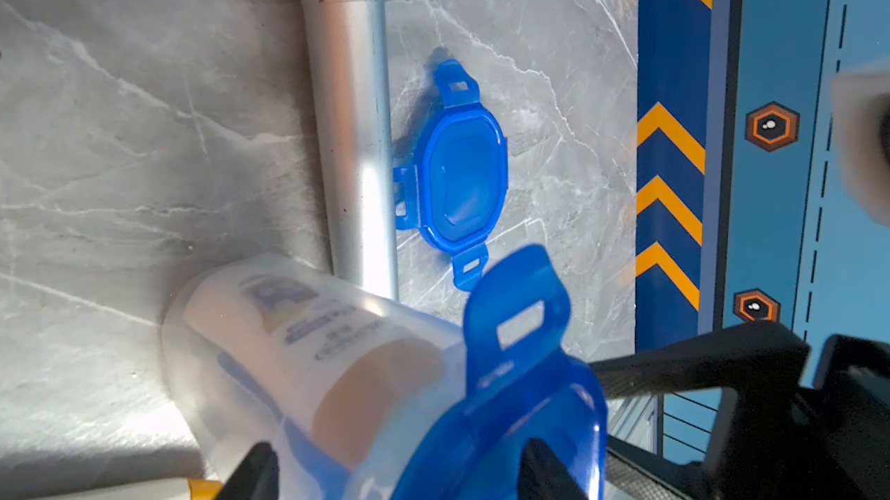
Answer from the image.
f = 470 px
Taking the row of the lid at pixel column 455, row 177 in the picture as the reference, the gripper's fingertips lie below it.
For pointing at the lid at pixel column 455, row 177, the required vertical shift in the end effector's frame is down.
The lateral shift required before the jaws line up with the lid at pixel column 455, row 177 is 0.033 m to the right.
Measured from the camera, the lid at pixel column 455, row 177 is 0.281 m away.
